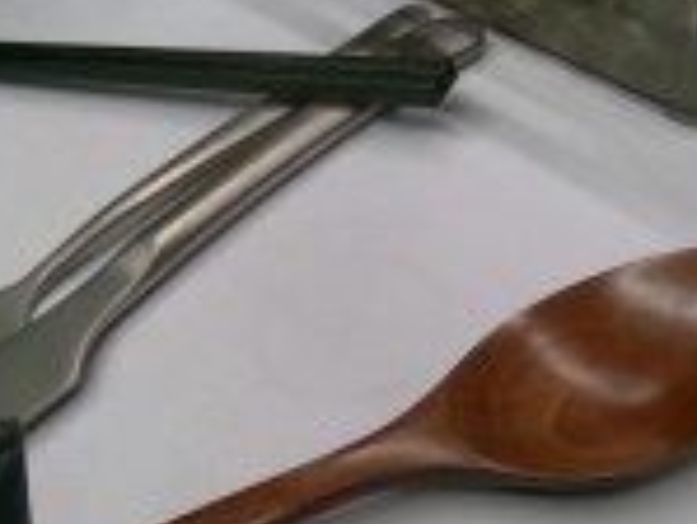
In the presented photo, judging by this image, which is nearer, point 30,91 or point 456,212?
point 456,212

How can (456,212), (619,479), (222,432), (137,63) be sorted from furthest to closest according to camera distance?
(137,63) > (456,212) > (222,432) > (619,479)

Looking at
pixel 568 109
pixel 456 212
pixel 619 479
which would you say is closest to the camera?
pixel 619 479

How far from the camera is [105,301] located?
0.696 ft

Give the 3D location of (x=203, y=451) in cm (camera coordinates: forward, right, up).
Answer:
(18.4, -2.6, -3.5)

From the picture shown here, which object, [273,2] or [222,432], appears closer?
[222,432]

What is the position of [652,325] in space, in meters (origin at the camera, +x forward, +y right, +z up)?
(0.166, 0.051, -0.011)

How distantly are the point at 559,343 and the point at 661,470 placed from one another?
27 mm

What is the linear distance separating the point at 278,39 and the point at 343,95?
4.4cm

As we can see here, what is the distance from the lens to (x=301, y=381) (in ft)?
0.631

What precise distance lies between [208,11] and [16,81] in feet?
0.186

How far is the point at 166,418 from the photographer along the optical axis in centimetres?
19.1

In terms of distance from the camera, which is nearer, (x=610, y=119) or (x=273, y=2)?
(x=610, y=119)

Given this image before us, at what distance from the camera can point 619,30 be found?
23.3cm

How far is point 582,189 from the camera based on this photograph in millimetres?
220

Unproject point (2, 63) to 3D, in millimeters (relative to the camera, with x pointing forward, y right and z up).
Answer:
(287, -93, 53)

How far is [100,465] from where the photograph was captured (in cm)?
18.5

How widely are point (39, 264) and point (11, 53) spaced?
0.086 meters

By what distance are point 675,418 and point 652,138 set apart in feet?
0.296

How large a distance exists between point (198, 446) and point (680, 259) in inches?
3.61

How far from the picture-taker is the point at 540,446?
15.9cm

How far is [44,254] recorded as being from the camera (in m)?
0.232

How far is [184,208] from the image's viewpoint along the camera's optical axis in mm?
230
